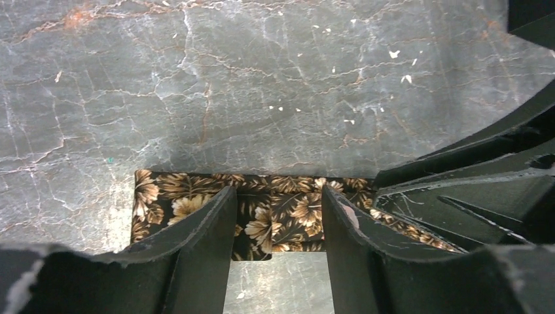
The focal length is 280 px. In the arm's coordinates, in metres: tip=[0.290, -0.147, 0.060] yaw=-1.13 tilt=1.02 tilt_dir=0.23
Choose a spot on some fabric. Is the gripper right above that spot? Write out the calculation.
Fabric: pixel (278, 226)
Where the gripper would land: (259, 192)
Error right in the picture ≈ 0.013 m
Error up in the picture ≈ -0.023 m
Picture right, in the arm's axes = (cos(yaw), sin(yaw)) = (cos(-1.13), sin(-1.13)) = (0.427, -0.904)
Picture up, in the arm's axes = (-sin(yaw), cos(yaw)) = (0.904, 0.427)
Move = error right × picture right + error up × picture up = 0.013 × (0.427, -0.904) + (-0.023) × (0.904, 0.427) = (-0.015, -0.022) m
Target = tip + move = (0.290, -0.147) + (-0.015, -0.022) = (0.275, -0.169) m
Length of the move = √((-0.015)² + (-0.022)²) = 0.027 m
Lined up (within 0.02 m)? 0.027 ≥ 0.02, so no
